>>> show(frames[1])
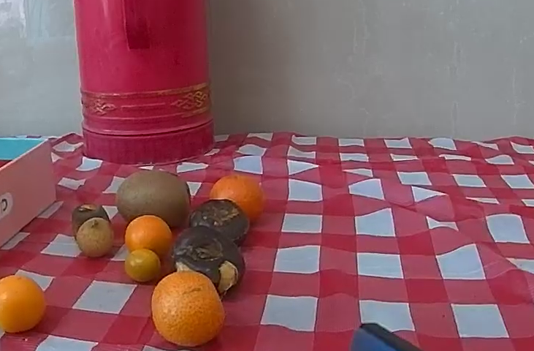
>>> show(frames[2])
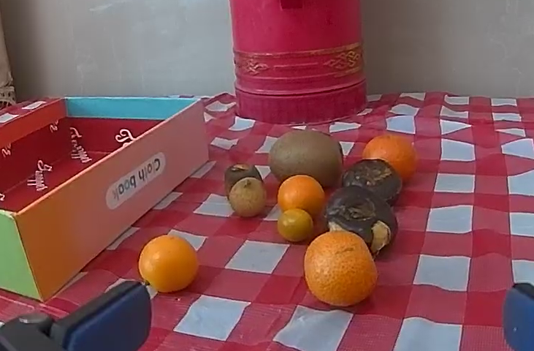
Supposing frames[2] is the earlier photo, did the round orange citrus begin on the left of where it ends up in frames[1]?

No.

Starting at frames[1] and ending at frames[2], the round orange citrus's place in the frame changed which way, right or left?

Right.

